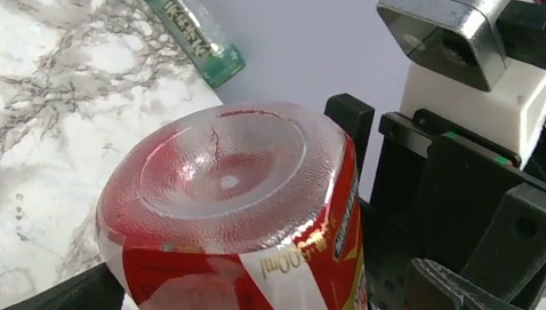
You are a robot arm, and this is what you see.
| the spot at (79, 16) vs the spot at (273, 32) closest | the spot at (79, 16) |
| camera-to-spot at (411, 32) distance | 18 centimetres |
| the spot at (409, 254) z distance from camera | 22 centimetres |
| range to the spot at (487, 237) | 17 centimetres |
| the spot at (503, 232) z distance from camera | 16 centimetres |
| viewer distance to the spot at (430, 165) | 20 centimetres |
